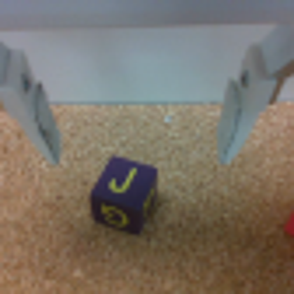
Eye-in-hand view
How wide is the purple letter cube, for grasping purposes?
3.7 cm
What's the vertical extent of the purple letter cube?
3.6 cm
